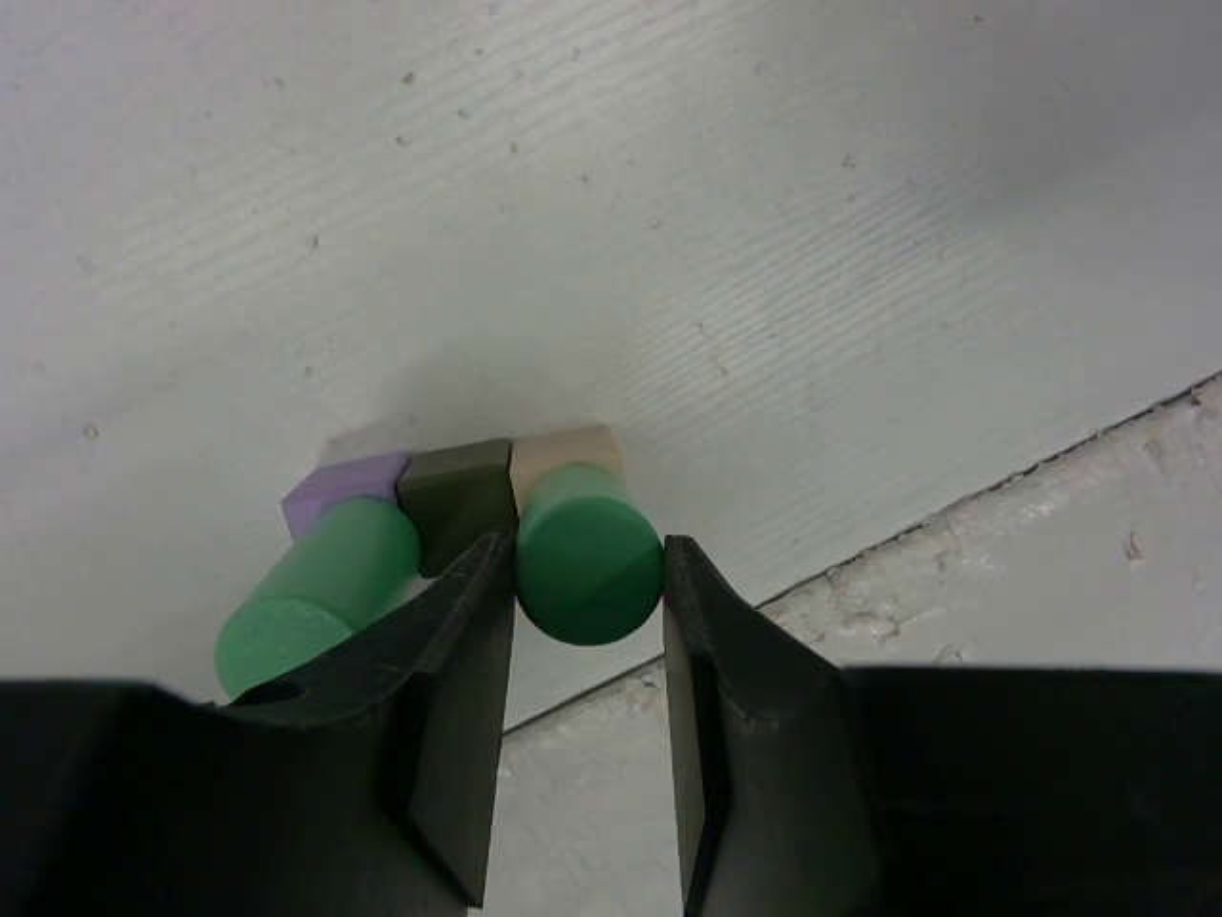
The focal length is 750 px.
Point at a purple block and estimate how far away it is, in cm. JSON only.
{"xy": [344, 488], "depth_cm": 19.1}
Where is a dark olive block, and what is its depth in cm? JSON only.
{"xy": [461, 501], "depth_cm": 19.4}
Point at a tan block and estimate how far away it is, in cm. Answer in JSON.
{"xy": [569, 453], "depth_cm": 19.7}
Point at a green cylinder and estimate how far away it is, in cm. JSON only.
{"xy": [589, 558], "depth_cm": 14.3}
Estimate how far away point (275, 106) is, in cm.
19.3
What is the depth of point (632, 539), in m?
0.14
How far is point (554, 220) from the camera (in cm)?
20.8
